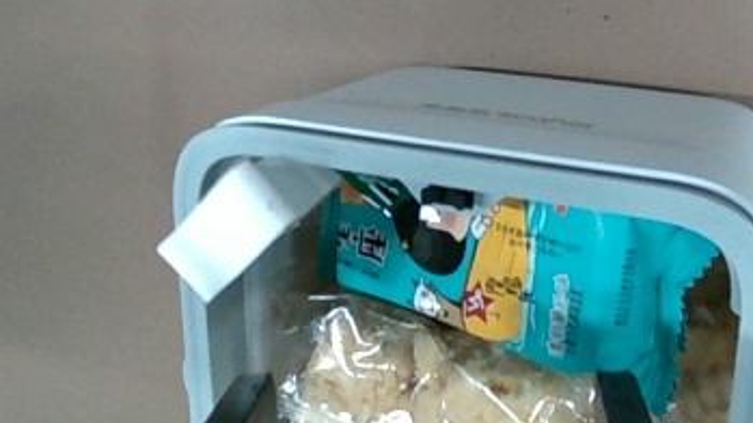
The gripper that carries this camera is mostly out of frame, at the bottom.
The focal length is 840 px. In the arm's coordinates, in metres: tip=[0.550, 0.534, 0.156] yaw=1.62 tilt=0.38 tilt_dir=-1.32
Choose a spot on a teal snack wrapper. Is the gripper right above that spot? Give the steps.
Teal snack wrapper: at (572, 285)
Going straight down, the gripper lands at: (505, 321)
Gap right in the image: about 0.017 m
Gap up in the image: about 0.011 m
Image right, in the arm's axes = (cos(yaw), sin(yaw)) = (cos(1.62), sin(1.62)) = (-0.049, 0.999)
Image up, in the arm's axes = (-sin(yaw), cos(yaw)) = (-0.999, -0.049)
Move = gap right * image right + gap up * image up = 0.017 * (-0.049, 0.999) + 0.011 * (-0.999, -0.049) = (-0.012, 0.016) m
Target = tip + move = (0.550, 0.534) + (-0.012, 0.016) = (0.538, 0.550) m
Length of the move = sqrt((-0.012)^2 + 0.016^2) = 0.02000 m
Lined up (within 0.02 m)? 0.02000 >= 0.02, so no
